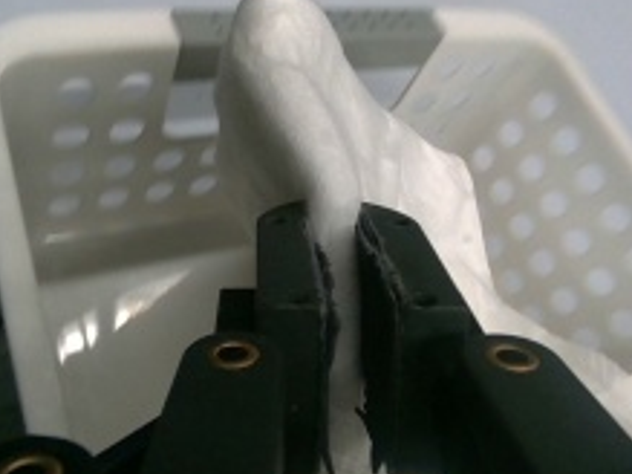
Can you tell me whether the white basket at (99, 131) or the spot at pixel (474, 434) is closer to the camera? -> The spot at pixel (474, 434).
Need to know if the spot at pixel (191, 212) is further from the camera than the spot at pixel (587, 406). -> Yes.
Depth comparison between the spot at pixel (616, 76) and the spot at pixel (393, 111): which is farther? -> The spot at pixel (616, 76).
Nearer to camera: the spot at pixel (414, 91), or the spot at pixel (428, 411)? -> The spot at pixel (428, 411).
How far is it from the spot at pixel (414, 91) over to the white basket at (99, 131)? -> 9.9 centimetres.
